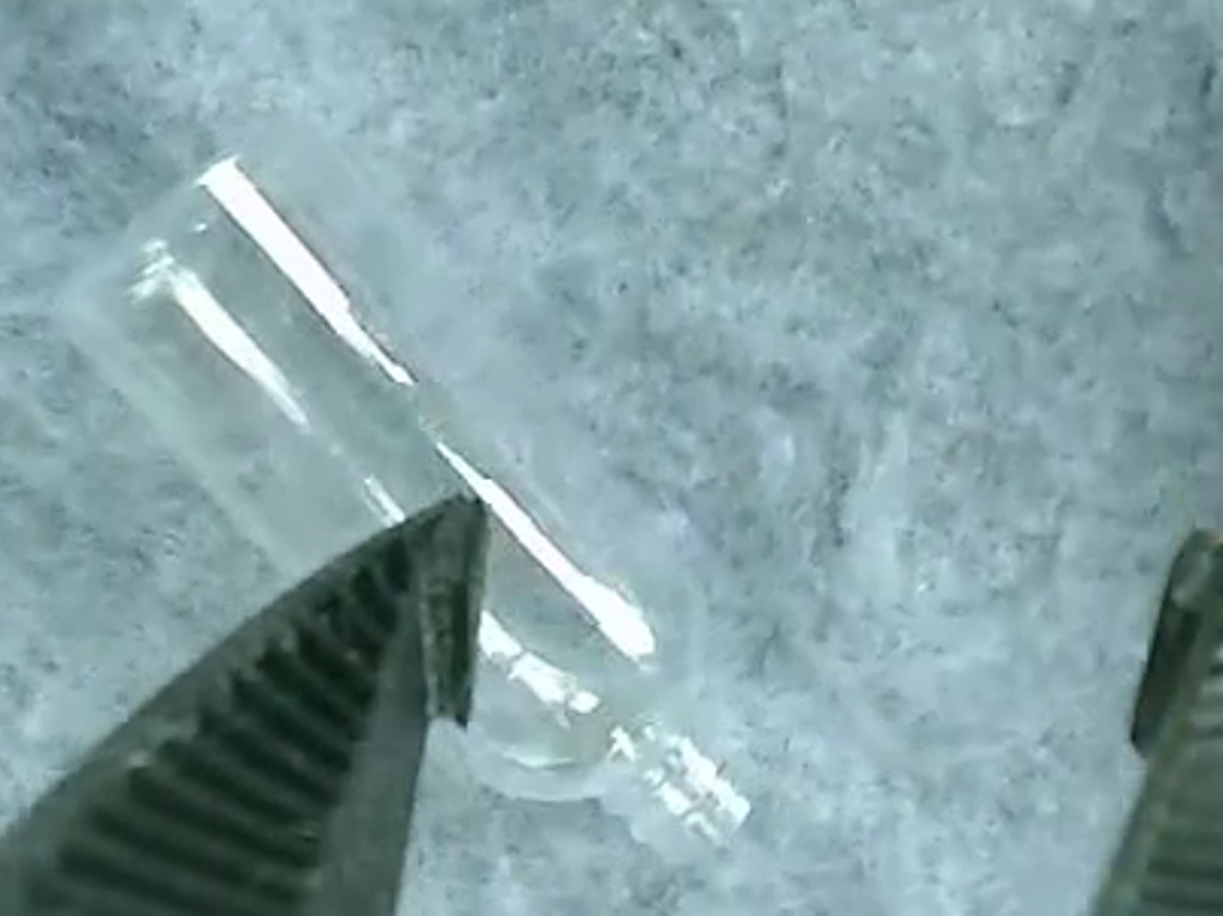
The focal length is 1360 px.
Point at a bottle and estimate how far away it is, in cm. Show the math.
Location: (216, 316)
Edge pixels: (132, 233), (713, 844)
Apparent span = √((713 − 132)² + (844 − 233)²) = 843 px
Physical span ≈ 12.6 cm
Distance = focal length × physical span / apparent span = 1360 × 12.6 / 843 = 20.3 cm
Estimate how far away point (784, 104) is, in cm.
21.8
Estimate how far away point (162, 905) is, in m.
0.079
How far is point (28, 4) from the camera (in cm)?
20.6
